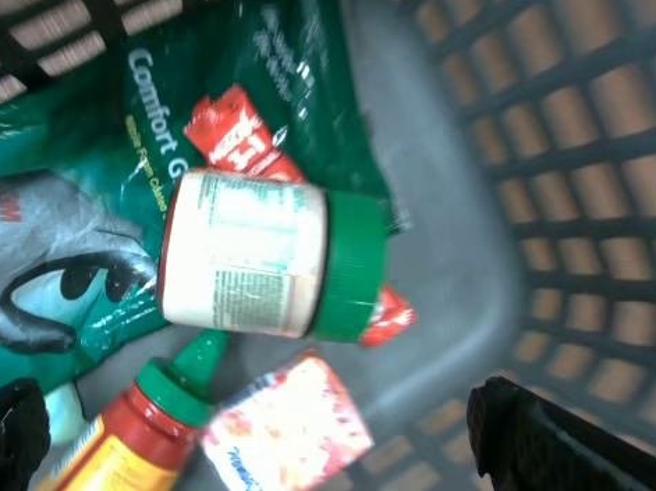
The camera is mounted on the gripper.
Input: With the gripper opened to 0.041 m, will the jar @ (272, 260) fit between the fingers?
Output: No.
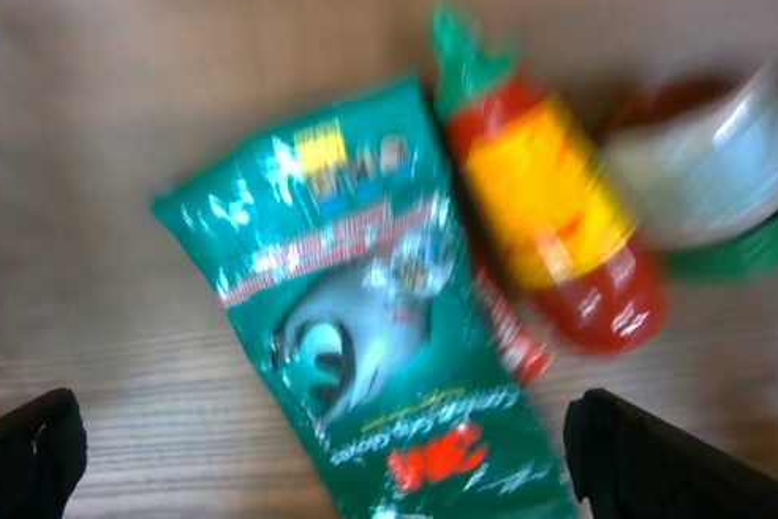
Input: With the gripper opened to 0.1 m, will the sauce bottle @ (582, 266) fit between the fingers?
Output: Yes.
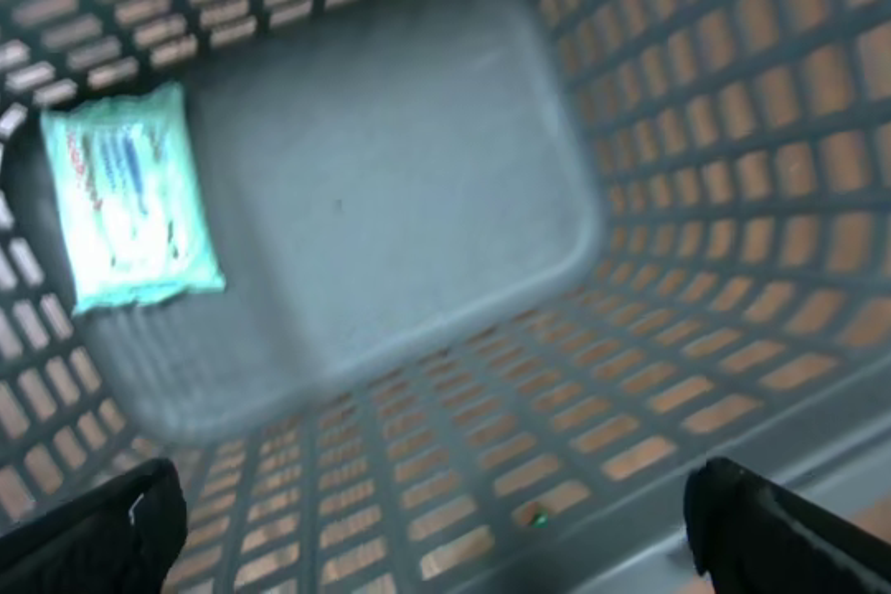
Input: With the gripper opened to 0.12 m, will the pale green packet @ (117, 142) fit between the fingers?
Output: Yes.
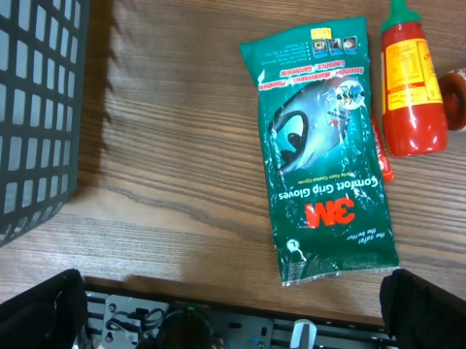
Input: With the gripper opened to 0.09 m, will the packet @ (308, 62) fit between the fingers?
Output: No.
